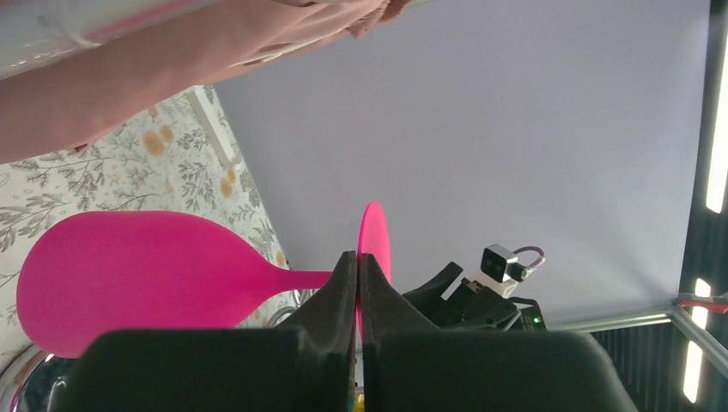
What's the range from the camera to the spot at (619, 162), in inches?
32.3 in

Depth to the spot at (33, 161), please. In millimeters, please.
370 mm

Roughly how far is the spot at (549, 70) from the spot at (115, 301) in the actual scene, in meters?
0.836 m

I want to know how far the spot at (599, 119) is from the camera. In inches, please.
30.9 in

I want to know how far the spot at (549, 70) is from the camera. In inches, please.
29.6 in

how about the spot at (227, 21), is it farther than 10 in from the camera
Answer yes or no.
no

